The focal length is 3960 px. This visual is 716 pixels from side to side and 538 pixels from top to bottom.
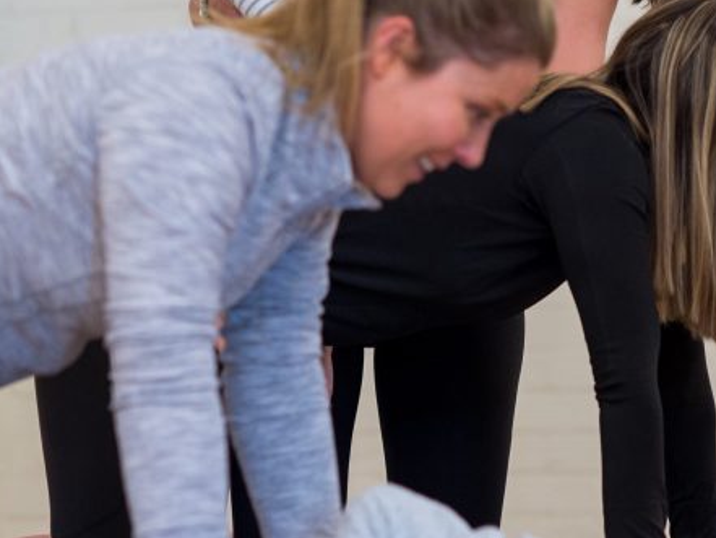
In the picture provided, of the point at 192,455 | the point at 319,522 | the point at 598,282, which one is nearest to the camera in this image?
the point at 192,455

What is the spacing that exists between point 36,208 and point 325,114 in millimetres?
303

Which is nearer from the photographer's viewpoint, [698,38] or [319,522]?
[319,522]

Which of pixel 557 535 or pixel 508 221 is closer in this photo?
pixel 508 221

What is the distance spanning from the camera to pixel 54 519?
546 centimetres

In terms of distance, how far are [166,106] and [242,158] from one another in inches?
3.7

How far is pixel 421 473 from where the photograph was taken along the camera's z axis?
235 inches

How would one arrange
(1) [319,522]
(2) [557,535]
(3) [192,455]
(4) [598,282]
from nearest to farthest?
(3) [192,455] < (1) [319,522] < (4) [598,282] < (2) [557,535]

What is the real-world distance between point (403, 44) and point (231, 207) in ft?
0.76

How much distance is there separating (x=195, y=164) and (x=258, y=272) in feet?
1.24

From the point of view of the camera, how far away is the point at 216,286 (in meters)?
3.73

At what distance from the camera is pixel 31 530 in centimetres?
1014

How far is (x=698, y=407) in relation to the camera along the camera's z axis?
5.97 meters

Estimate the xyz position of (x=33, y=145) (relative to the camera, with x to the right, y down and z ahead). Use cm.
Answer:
(-32, -12, 389)

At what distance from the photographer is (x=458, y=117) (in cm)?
379

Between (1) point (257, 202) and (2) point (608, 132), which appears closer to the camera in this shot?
(1) point (257, 202)

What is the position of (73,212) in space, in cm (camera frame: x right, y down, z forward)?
(-28, -6, 387)

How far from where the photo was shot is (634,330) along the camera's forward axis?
5.23 metres

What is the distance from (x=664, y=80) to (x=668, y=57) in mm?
33

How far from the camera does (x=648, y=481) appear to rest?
5.11 m

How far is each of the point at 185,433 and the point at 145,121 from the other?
1.02 feet

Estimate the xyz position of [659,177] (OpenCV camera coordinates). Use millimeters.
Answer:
(414, -125, 5443)

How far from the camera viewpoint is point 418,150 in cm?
383
